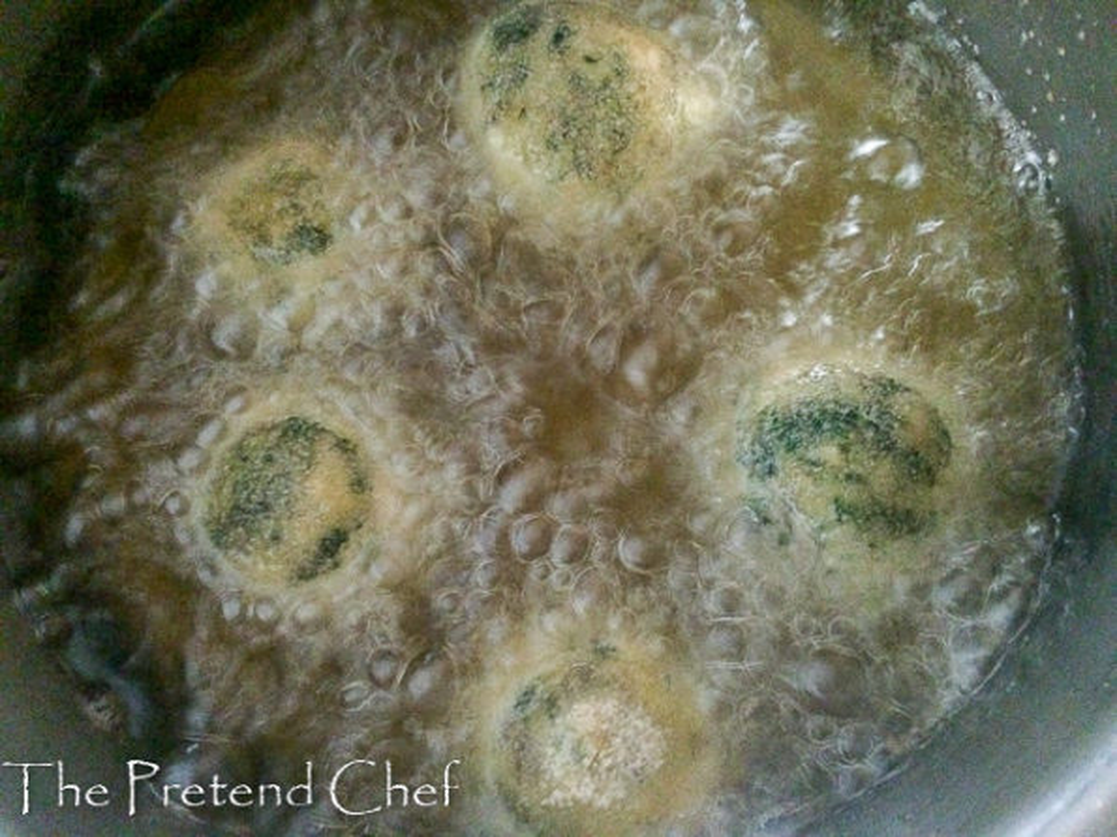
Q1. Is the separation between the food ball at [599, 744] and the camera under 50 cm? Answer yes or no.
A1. yes

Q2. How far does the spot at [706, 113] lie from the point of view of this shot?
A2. 35.3 cm

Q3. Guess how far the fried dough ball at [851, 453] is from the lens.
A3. 32.1 cm

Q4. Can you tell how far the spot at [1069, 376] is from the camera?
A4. 35.4 cm

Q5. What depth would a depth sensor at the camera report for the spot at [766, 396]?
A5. 34.0 cm

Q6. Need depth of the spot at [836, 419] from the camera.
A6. 32.4 cm

